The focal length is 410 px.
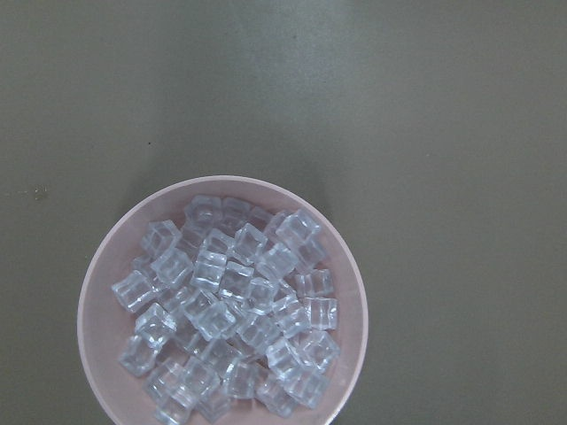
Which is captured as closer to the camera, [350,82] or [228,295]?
[228,295]

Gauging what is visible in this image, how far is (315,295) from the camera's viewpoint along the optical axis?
0.33m

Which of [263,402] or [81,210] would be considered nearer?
[263,402]

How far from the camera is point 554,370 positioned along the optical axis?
1.229ft

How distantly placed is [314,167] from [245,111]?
8.5cm

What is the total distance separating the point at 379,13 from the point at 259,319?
1.019 feet

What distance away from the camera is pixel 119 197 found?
0.38 metres

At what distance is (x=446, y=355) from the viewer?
0.38 m

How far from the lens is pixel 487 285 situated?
380 mm

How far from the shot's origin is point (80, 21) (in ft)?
1.31

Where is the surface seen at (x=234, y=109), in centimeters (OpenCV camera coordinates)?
(-4.8, -9.7, 39.1)

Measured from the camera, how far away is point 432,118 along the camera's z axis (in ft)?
1.29

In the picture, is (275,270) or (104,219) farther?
(104,219)

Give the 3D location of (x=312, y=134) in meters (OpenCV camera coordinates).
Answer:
(0.026, -0.073, 0.390)

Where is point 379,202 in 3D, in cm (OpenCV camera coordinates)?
(8.9, -0.8, 38.5)

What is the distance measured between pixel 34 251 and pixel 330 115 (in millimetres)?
305

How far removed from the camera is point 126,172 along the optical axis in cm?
38.6

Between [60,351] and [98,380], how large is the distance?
120mm

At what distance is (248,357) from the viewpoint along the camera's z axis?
0.32 m

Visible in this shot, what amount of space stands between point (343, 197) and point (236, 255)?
0.12m

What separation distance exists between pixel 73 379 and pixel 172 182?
199 millimetres
